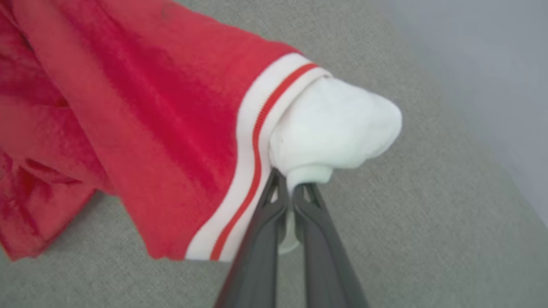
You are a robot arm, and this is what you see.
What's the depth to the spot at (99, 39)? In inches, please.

5.2 in

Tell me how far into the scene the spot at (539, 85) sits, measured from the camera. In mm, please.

296 mm

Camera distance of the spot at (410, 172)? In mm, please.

208 mm

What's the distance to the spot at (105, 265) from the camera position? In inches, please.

6.0 in

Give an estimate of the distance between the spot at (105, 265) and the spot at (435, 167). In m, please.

0.274 m

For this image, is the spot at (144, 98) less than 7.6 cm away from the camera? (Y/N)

N

